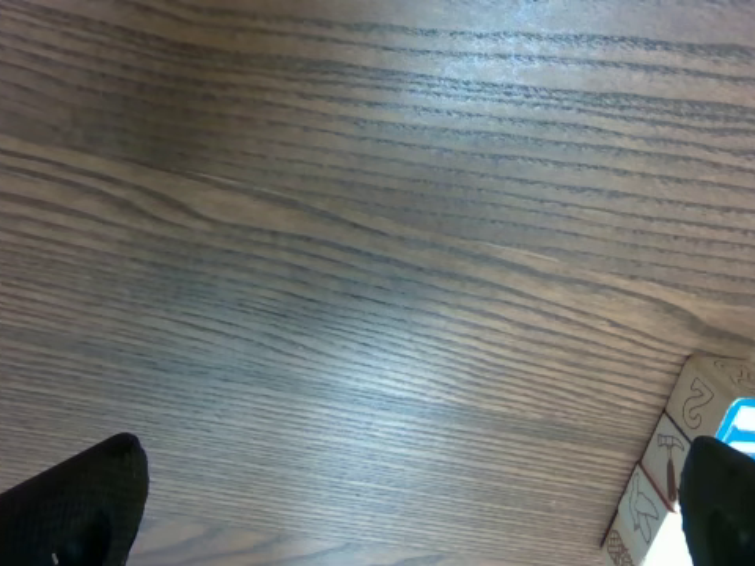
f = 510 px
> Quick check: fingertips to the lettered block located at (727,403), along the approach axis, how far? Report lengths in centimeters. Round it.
Approx. 8 centimeters.
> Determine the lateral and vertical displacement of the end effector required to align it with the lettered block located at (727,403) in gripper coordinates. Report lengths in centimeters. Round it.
Move the gripper 12 centimeters to the right and 5 centimeters down.
